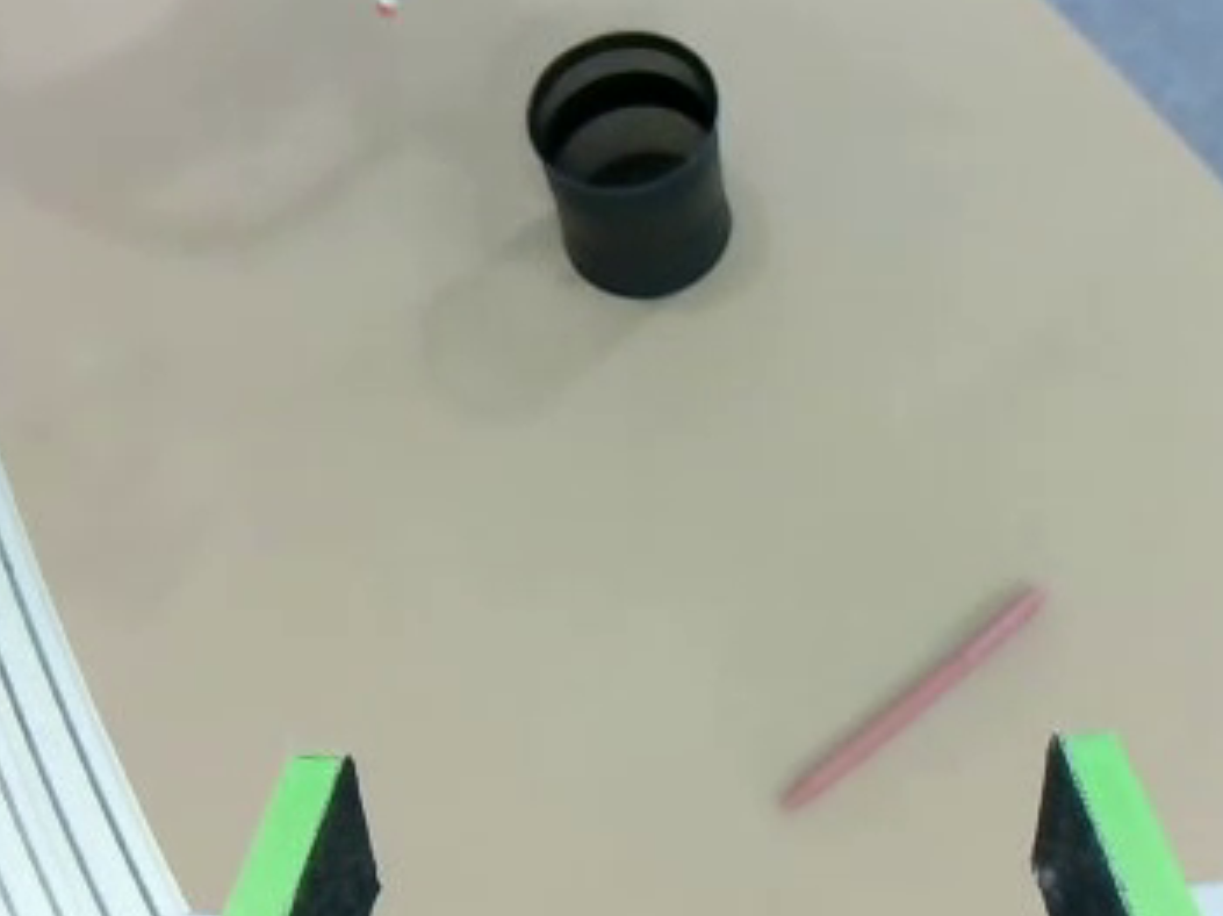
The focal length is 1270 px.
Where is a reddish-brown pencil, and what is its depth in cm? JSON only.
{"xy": [911, 694], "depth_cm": 51.3}
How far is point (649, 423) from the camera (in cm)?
57.4
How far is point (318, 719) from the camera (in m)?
0.535
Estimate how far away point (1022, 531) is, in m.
0.539
